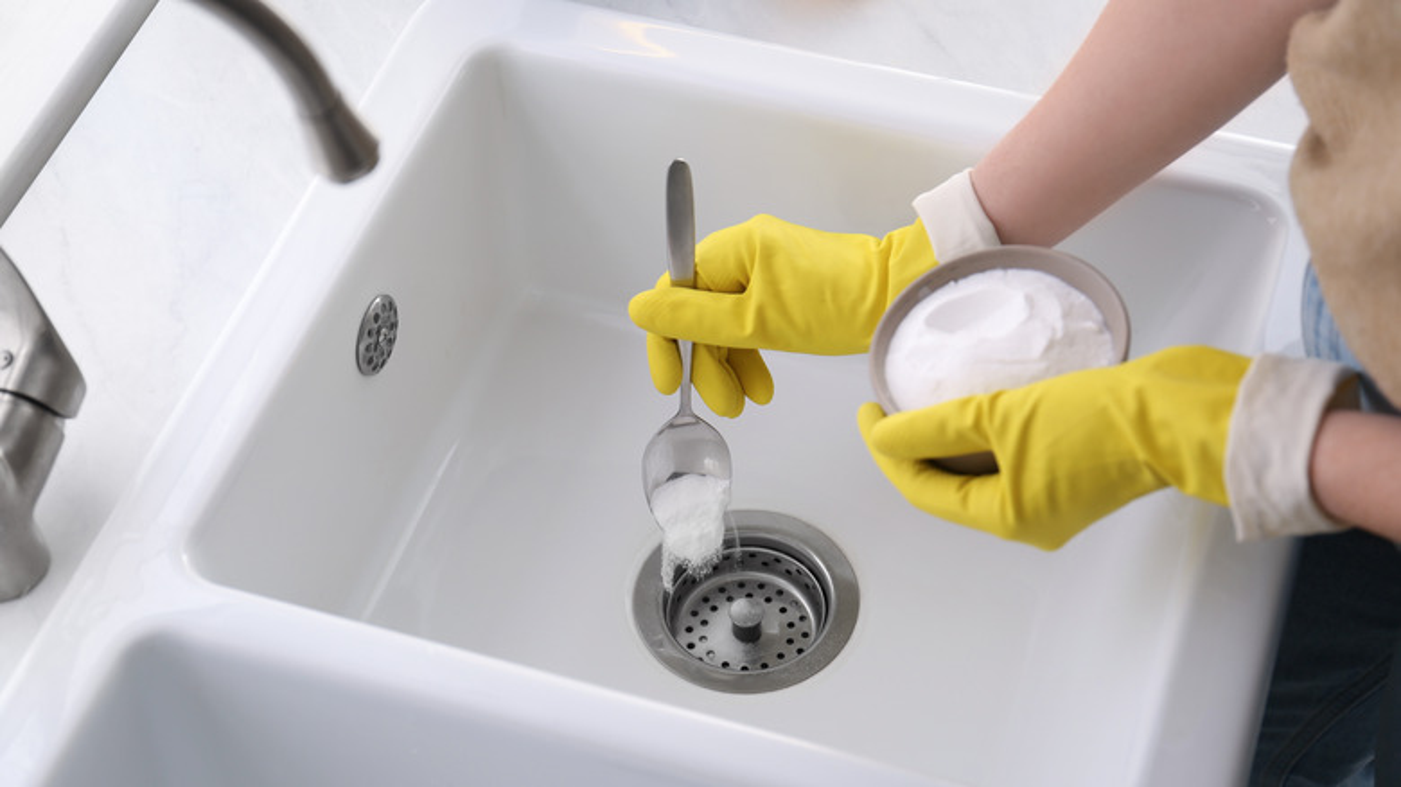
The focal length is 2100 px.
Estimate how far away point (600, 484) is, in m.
1.176
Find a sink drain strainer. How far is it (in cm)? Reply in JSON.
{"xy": [753, 608], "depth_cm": 111.3}
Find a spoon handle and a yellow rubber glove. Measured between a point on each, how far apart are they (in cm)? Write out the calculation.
Spoon handle: at (681, 254), depth ≈ 104.1 cm
Yellow rubber glove: at (1067, 444), depth ≈ 91.3 cm
Offset across the image ≈ 19.3 cm
Depth offset = 104.1 - 91.3 = 12.8 cm
Distance = sqrt(offset across the image^2 + depth offset^2) = sqrt(19.3^2 + 12.8^2) = 23.2 cm
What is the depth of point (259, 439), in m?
0.995
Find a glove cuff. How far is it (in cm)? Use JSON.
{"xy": [1279, 444], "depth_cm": 87.3}
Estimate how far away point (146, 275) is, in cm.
106.0
